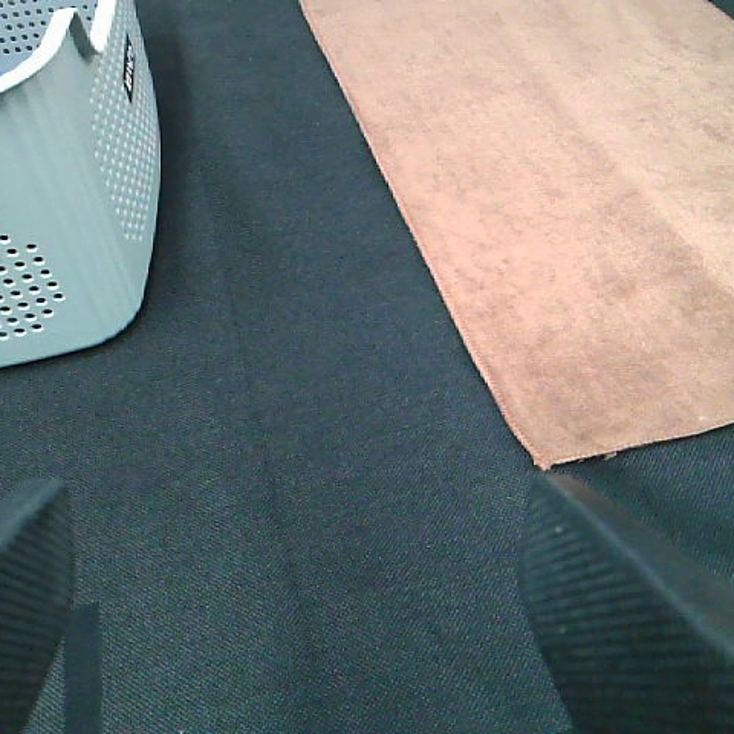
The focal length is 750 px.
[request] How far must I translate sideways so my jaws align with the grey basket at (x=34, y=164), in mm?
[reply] left by 122 mm
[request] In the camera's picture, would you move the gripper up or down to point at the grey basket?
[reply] up
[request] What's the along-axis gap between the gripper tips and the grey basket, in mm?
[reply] 270 mm
